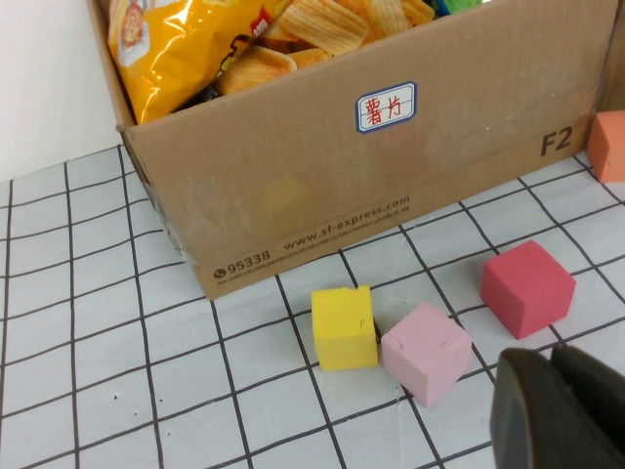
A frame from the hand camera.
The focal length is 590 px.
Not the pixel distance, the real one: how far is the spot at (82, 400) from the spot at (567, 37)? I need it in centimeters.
37.7 cm
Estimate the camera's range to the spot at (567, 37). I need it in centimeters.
36.3 cm
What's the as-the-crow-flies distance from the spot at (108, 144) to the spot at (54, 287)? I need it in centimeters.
16.4 cm
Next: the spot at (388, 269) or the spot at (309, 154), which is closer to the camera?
The spot at (309, 154)
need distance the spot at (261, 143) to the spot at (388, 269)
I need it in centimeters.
13.9 cm
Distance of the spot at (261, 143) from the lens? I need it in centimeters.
33.0 cm
